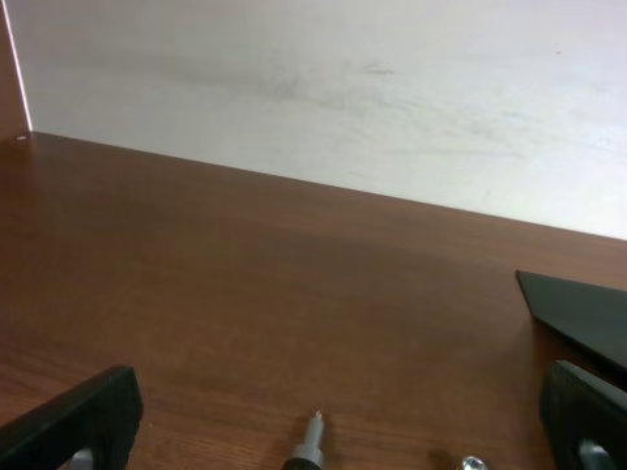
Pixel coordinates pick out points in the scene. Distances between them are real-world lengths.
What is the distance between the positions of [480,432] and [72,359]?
11.49 inches

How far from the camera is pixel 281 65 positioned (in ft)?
1.856

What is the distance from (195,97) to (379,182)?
28.7 cm

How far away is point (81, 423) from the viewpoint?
0.078m

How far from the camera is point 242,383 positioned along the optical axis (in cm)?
30.7

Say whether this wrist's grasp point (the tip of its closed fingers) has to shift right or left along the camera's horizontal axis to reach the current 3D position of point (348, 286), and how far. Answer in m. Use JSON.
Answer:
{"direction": "right", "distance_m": 0.029}

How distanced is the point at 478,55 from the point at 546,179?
198 mm

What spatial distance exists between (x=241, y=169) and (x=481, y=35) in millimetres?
374

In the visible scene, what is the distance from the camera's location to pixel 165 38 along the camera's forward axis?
1.893 feet

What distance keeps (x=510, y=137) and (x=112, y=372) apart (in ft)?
1.899

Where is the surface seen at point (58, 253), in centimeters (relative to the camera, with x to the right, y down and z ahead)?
(-24.1, 1.8, 41.7)

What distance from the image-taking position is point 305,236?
498mm

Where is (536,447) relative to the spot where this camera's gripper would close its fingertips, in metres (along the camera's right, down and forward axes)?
(0.149, 0.114, 0.187)

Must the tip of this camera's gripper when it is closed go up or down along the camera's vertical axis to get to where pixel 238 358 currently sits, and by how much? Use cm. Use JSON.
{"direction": "down", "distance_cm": 6.0}

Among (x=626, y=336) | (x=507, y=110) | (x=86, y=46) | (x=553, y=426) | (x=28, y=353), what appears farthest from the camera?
(x=86, y=46)

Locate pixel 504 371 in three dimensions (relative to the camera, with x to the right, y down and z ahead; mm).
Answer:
(160, 114, 343)

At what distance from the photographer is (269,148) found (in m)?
0.622

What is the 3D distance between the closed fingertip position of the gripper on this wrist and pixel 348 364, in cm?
24.7

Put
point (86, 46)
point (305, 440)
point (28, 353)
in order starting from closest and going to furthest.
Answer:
point (305, 440), point (28, 353), point (86, 46)

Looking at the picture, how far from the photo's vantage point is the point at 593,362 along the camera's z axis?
0.355 m

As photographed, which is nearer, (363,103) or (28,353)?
(28,353)

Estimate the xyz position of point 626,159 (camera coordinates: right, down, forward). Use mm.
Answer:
(421, -101, 539)

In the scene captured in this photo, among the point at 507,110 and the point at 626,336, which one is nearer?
the point at 626,336

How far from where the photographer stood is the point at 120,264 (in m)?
0.413

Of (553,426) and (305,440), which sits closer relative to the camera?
(553,426)

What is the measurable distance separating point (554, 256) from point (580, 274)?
0.041 metres

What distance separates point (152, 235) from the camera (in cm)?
46.3
